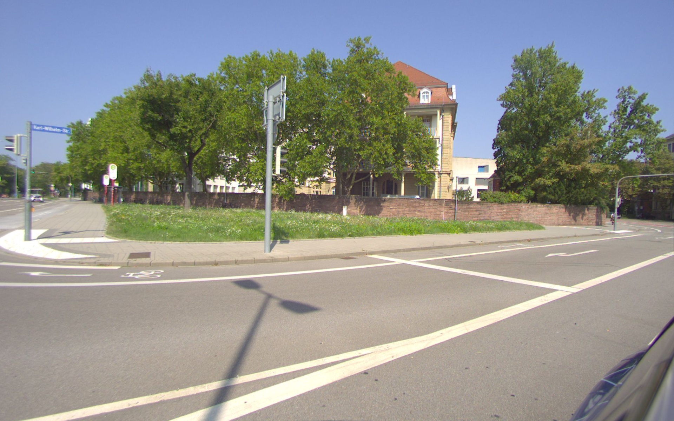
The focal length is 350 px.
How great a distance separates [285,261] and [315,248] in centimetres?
219

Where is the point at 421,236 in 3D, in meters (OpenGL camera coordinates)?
(4.29, -1.42, -16.80)

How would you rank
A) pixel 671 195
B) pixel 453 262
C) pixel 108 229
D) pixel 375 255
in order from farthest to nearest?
pixel 671 195, pixel 108 229, pixel 375 255, pixel 453 262

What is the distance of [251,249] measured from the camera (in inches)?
423

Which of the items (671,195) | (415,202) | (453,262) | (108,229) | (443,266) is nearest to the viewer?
(443,266)

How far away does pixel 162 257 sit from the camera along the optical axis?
29.8 ft

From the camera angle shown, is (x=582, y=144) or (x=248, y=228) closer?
(x=248, y=228)

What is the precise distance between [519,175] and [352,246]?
56.7m

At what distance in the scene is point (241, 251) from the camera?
10.5 meters

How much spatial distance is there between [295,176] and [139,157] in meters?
20.9

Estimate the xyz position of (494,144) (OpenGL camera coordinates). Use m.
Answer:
(31.97, 11.77, -68.97)

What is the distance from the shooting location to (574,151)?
130ft

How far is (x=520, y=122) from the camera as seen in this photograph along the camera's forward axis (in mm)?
49311

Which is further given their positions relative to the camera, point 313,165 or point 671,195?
point 671,195

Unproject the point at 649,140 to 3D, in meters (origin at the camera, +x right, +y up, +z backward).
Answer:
(32.95, 6.59, -36.19)

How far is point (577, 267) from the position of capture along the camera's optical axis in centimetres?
980

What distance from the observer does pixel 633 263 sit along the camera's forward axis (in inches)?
426

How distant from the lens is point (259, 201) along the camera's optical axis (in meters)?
44.3

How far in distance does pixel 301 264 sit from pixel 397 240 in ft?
22.6

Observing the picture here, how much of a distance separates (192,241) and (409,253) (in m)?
7.37

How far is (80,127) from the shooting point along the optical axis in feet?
183

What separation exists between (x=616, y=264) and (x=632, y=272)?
183cm

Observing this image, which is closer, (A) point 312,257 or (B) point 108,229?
(A) point 312,257
